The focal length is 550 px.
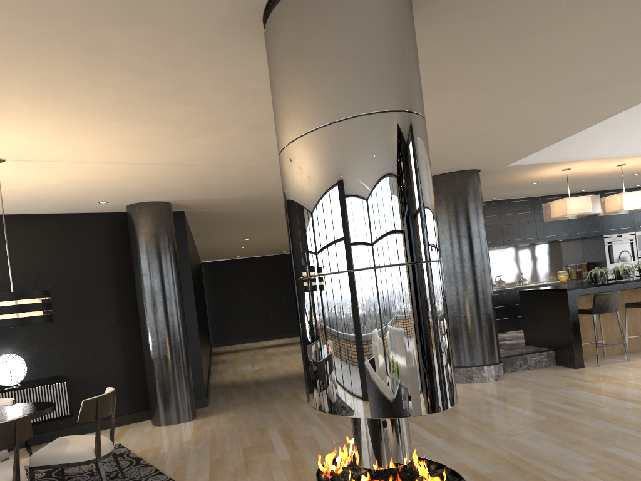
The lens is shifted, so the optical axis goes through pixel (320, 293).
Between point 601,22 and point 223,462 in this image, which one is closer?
point 601,22

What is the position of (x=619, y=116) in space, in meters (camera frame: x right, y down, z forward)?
(4.04, -2.40, 7.47)

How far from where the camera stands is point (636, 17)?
122 inches

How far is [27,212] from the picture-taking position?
650 centimetres

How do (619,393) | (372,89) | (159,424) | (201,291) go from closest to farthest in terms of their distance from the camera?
(372,89), (619,393), (159,424), (201,291)

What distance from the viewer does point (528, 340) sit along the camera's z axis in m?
8.32

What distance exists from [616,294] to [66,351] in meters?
7.07

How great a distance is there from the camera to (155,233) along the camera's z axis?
22.1 feet

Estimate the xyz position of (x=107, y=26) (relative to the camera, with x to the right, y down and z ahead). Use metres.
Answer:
(-0.98, -1.22, 2.53)

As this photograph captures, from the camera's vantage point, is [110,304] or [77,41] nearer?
[77,41]

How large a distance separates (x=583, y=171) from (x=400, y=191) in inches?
290

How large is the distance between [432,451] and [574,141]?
499 cm

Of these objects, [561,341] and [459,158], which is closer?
[459,158]

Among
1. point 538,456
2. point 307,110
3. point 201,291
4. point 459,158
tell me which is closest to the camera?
point 307,110

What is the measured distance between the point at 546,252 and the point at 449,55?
29.5 ft

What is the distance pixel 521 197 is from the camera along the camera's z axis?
416 inches

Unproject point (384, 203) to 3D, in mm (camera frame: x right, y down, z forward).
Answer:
(246, -346, 2136)

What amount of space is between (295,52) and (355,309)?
1102 mm

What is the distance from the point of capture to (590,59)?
3.67 meters

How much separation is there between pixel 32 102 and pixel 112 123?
0.59 meters

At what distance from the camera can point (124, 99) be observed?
3.42 meters

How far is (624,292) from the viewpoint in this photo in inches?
319

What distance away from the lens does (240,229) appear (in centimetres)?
1044
